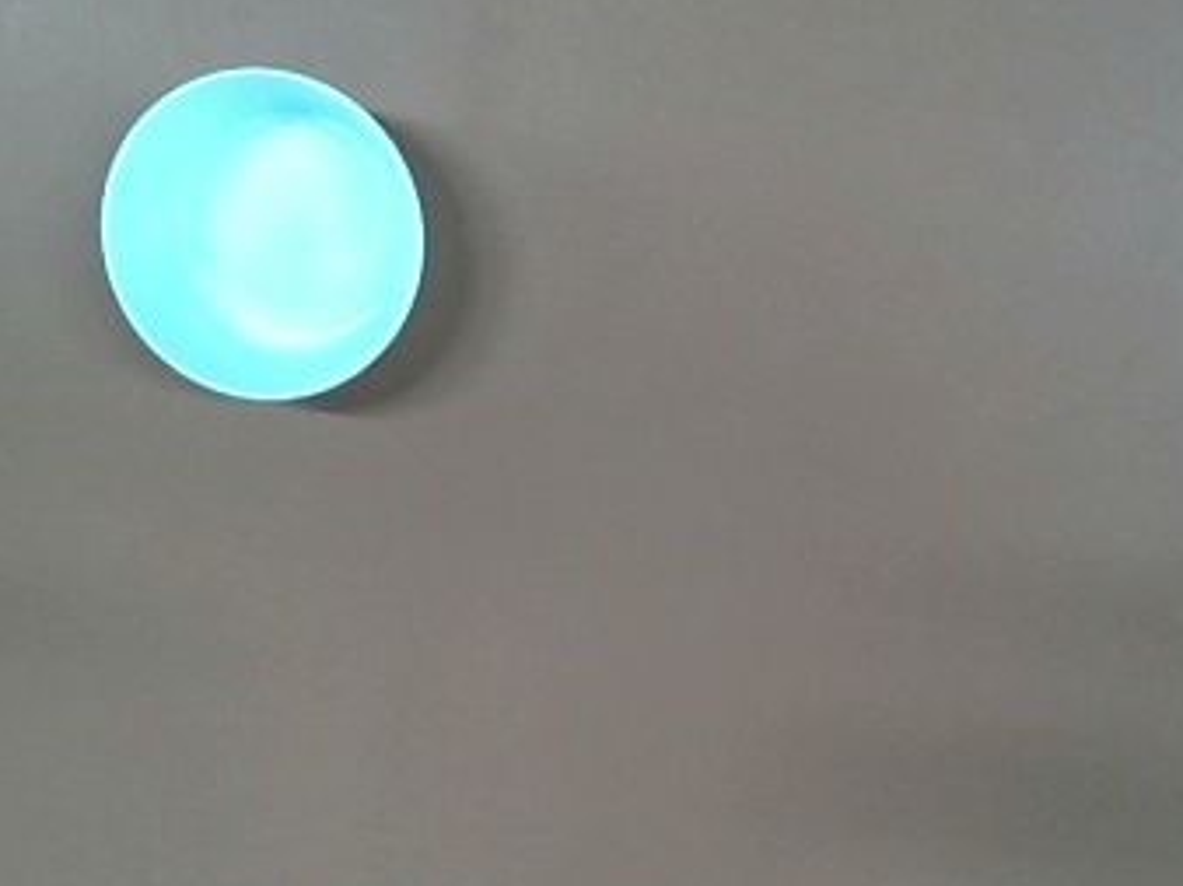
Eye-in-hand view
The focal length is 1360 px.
<question>Quick check: width of the sky blue bowl in cm? Round it. Reply in plain English.</question>
<answer>The sky blue bowl: about 12 cm.</answer>
<question>How far away from the viewer does the sky blue bowl sit in cm? Round it. Reply in plain English.</question>
<answer>Its depth is about 53 cm.</answer>
